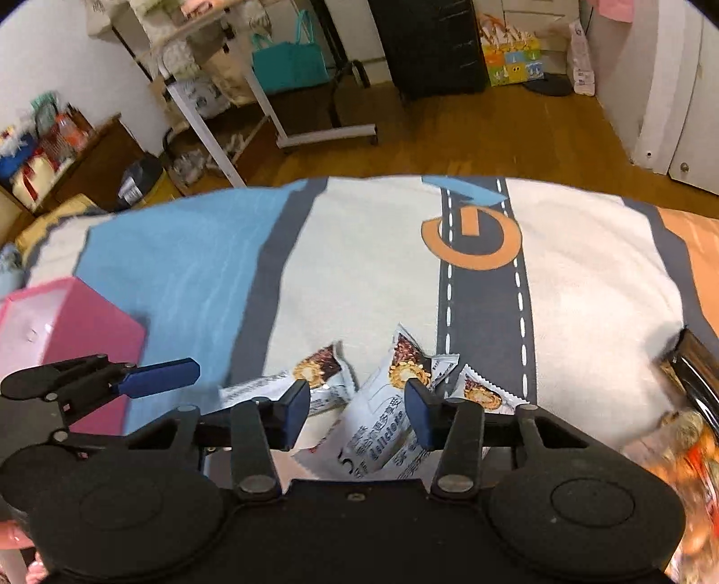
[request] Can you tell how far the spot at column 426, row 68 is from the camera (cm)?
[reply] About 99.8 centimeters from the camera.
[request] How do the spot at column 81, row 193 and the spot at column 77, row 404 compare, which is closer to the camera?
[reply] The spot at column 77, row 404 is nearer the lens.
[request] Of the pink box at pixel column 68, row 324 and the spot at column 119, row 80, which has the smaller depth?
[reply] The closer one is the pink box at pixel column 68, row 324.
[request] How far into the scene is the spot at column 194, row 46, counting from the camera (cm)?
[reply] The spot at column 194, row 46 sits about 87.9 centimeters away.
